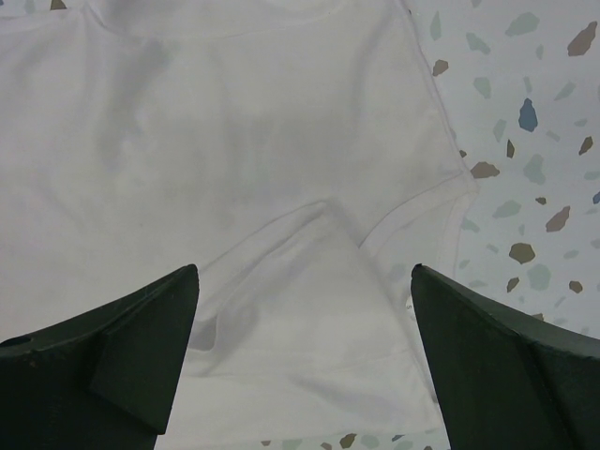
* **distance from camera to the point at (352,430) (centimeters):** 32
* **the point at (574,25) to the point at (0,200) dist (centimeters):** 39
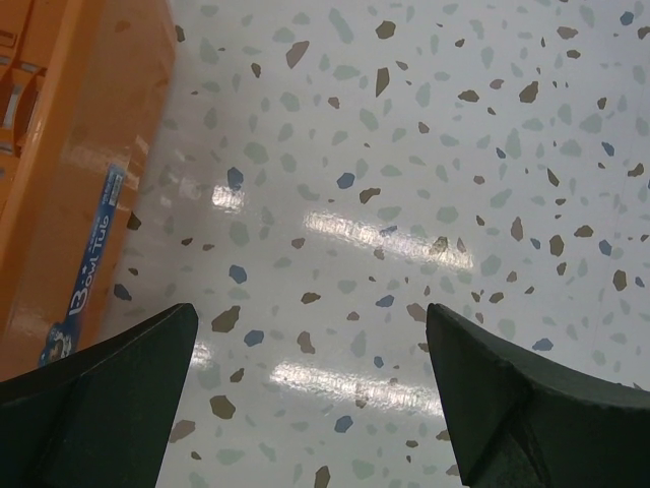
* **distance from camera to the point at (238,228) (centimeters):** 31
* **the point at (70,235) to the point at (87,445) dist (centimeters):** 14
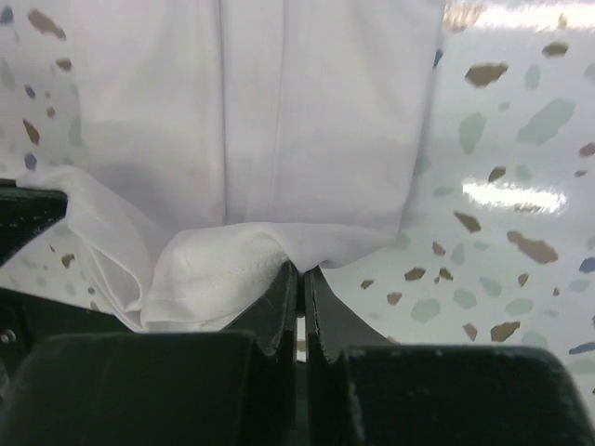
* **distance from camera to the point at (493,31) (centimeters):** 18
* **the point at (203,194) to the point at (363,165) dist (centimeters):** 11
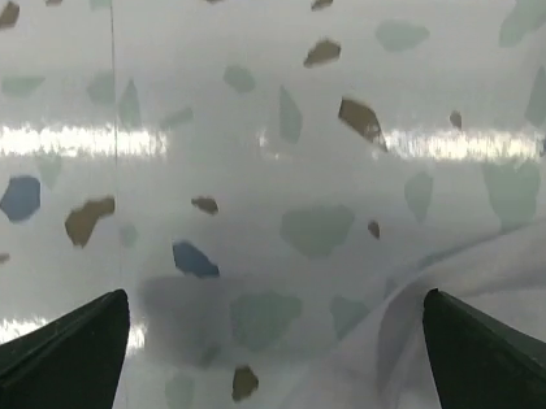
* **distance from camera to the point at (291,198) (centimeters):** 15
* **the point at (4,327) to the point at (287,64) dist (centimeters):** 12
